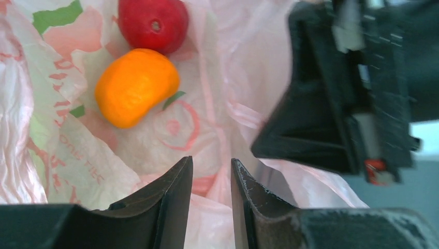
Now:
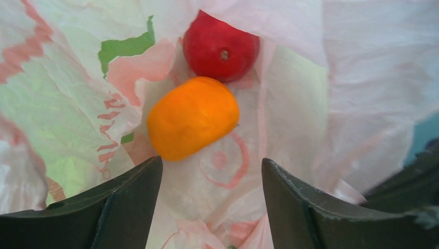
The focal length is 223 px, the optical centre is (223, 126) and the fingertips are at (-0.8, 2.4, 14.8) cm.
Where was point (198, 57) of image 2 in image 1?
[132, 31]
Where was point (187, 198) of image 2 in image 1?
[148, 164]
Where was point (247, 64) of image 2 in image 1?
[180, 33]
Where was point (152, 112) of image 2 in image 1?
[98, 84]
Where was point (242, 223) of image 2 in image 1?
[203, 179]
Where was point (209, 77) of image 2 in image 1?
[147, 48]
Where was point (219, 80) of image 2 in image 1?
[157, 50]
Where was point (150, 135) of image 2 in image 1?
[100, 106]
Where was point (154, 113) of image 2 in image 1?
[99, 85]
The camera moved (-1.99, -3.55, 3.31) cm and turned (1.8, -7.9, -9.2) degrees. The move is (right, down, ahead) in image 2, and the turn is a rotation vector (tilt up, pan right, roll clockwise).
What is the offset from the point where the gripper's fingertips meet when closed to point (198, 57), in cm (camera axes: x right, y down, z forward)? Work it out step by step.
Match in image 1: (132, 31)
Lens distortion: small
With the camera's turn undone = (132, 31) rotated by (-1.8, 7.9, 9.2) degrees = (182, 33)
Disparity in y = 33 - 57 = -24 px
Pixels from centre = 33 - 126 = -93 px
Depth = (focal length * move down - pixels from centre * move ahead) / disparity = (223 * (-3.55) - (-93) * 3.31) / (-24) = (-791.65 - (-307.83)) / (-24) = -483.82 / (-24) = 20.2 cm
Right of the camera = (x - centre x) * depth / focal length = (198 - 223) * 20.2 / 223 = -2.3 cm
Down from the camera = (y - centre y) * depth / focal length = (57 - 126) * 20.2 / 223 = -6.3 cm
From the fingertips = (right, down, depth) - fingertips = (-2.3, -6.3, 20.2) - (-0.8, 2.4, 14.8) = (-1.5, -8.7, 5.4) cm
Is that point where the fingertips would close? no
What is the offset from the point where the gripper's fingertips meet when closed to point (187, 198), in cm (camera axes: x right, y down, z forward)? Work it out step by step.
Match in image 1: (148, 164)
Lens distortion: small
With the camera's turn undone = (148, 164) rotated by (-1.8, 7.9, 9.2) degrees = (175, 160)
Disparity in y = 160 - 198 = -38 px
Pixels from centre = 160 - 126 = 34 px
Depth = (focal length * move down - pixels from centre * move ahead) / disparity = (223 * (-3.55) - 34 * 3.31) / (-38) = (-791.65 - 112.54) / (-38) = -904.19 / (-38) = 23.8 cm
Right of the camera = (x - centre x) * depth / focal length = (187 - 223) * 23.8 / 223 = -3.8 cm
Down from the camera = (y - centre y) * depth / focal length = (198 - 126) * 23.8 / 223 = 7.7 cm
From the fingertips = (right, down, depth) - fingertips = (-3.8, 7.7, 23.8) - (-0.8, 2.4, 14.8) = (-3.0, 5.3, 9.0) cm
Is that point where the fingertips would close? no
